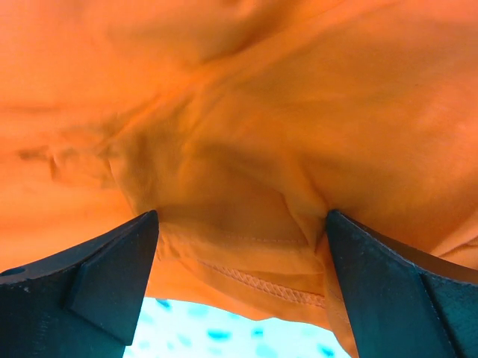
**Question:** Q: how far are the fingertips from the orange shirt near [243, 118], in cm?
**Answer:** roughly 5.1 centimeters

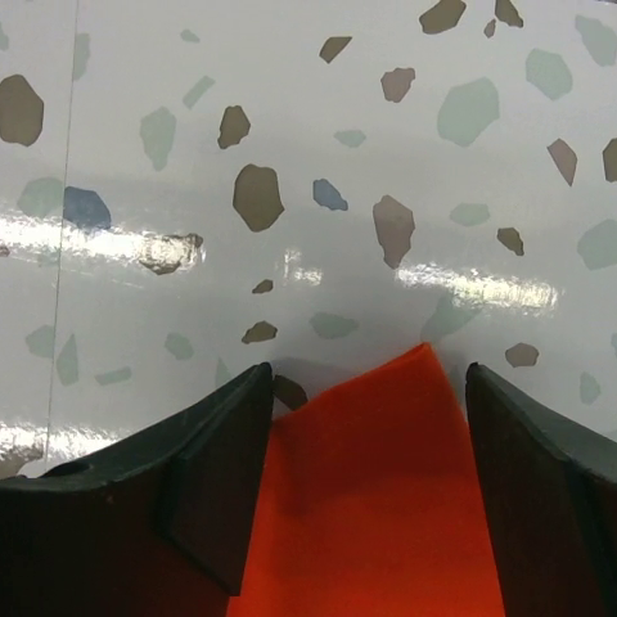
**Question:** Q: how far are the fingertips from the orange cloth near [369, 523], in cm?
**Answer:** roughly 4.6 centimeters

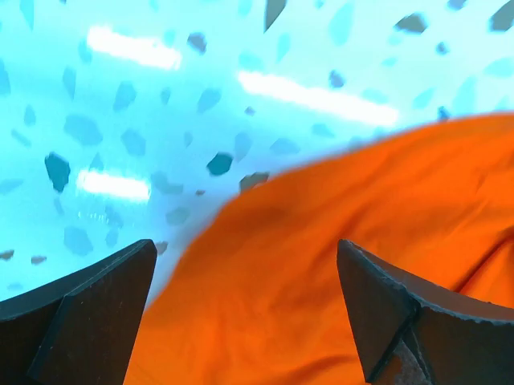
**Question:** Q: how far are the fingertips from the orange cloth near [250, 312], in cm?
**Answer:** roughly 8.1 centimeters

